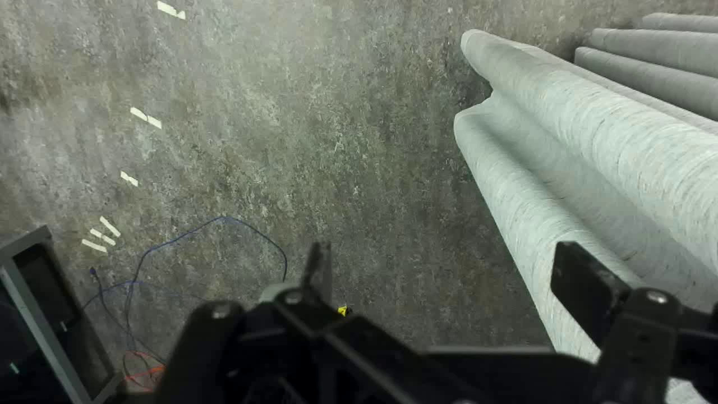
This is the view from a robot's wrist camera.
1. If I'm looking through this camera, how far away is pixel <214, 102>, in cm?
~143 cm
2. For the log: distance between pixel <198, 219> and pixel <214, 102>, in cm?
~47 cm
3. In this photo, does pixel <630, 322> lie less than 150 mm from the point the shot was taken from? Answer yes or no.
Yes
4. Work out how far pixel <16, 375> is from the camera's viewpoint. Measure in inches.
~65 in
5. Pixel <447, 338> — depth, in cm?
~161 cm
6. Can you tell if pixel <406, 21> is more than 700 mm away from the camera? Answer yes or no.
Yes
